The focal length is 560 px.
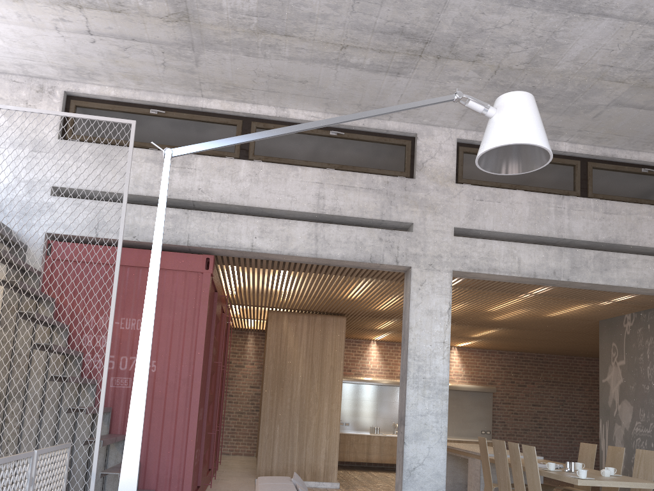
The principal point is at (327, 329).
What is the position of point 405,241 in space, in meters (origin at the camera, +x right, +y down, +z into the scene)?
(0.97, -1.10, 6.95)

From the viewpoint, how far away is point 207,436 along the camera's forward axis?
26.1 ft

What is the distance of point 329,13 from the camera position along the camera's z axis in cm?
525

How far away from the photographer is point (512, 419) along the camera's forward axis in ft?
49.3

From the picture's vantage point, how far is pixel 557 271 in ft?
23.5

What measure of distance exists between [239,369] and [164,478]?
7.96 m

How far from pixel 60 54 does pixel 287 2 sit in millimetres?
2761

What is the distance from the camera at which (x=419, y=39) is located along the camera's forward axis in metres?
5.53

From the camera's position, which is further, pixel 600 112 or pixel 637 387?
pixel 637 387

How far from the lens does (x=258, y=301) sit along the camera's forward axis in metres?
10.0

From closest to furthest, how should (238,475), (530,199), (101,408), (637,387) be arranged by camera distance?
1. (101,408)
2. (530,199)
3. (637,387)
4. (238,475)

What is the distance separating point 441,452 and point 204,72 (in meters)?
5.16

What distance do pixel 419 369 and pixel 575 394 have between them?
10380 millimetres

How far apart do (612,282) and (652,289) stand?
59 cm

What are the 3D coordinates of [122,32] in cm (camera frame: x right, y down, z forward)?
(-208, -303, 571)

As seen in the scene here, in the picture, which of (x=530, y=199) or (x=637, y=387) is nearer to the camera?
(x=530, y=199)

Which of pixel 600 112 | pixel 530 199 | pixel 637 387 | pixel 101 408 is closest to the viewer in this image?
pixel 101 408

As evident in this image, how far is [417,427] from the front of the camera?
6678 mm

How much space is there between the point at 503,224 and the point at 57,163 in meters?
5.46

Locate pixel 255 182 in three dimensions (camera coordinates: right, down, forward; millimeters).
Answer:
(-873, -1790, 6805)

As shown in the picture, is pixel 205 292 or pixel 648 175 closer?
pixel 205 292

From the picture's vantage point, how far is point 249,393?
14243 mm

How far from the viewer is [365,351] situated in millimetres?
14760
